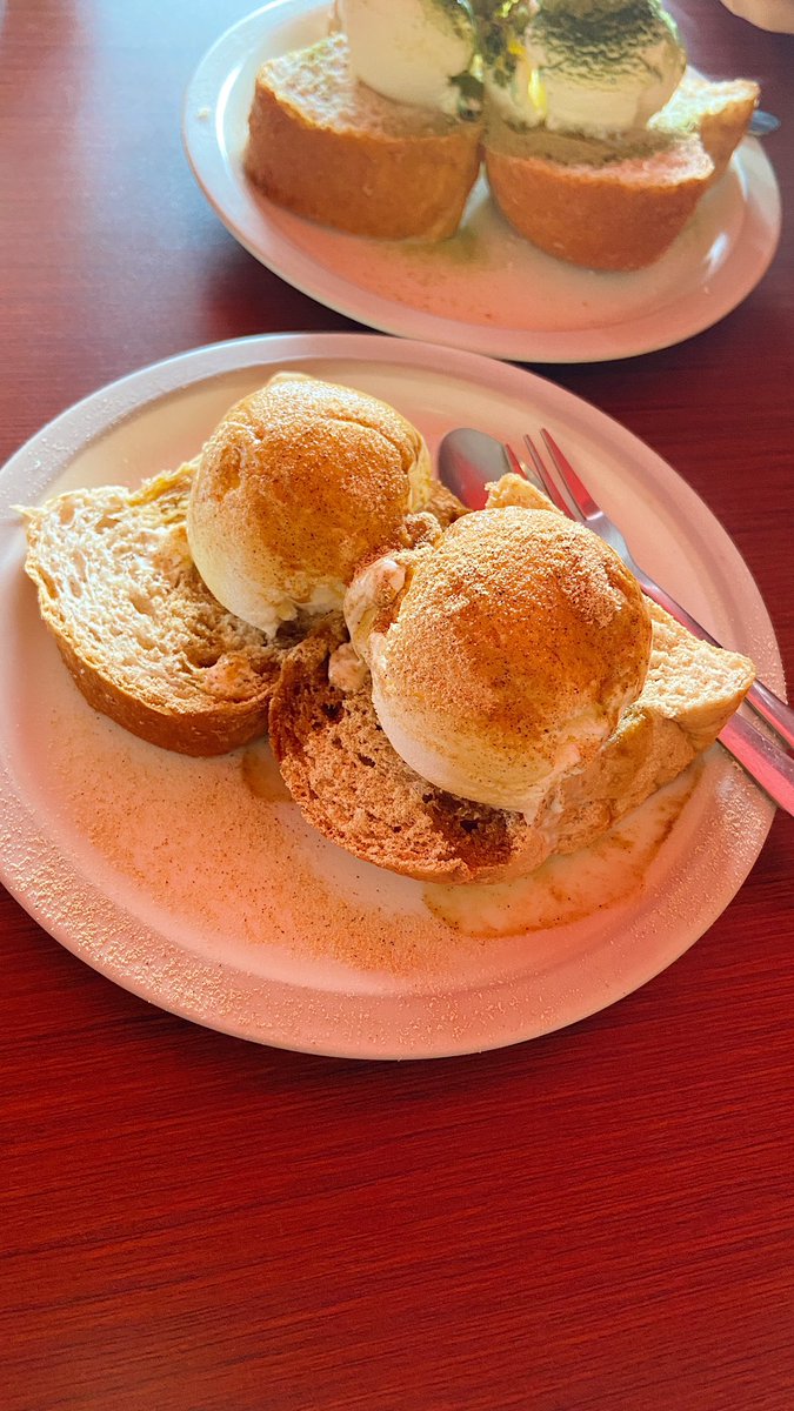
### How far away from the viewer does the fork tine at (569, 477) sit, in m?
0.468 m

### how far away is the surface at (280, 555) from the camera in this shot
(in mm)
377 mm

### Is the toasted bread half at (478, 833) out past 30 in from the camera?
No

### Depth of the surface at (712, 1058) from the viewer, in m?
0.376 m

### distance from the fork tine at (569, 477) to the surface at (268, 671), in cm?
13.2 cm

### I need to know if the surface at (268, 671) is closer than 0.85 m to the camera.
Yes

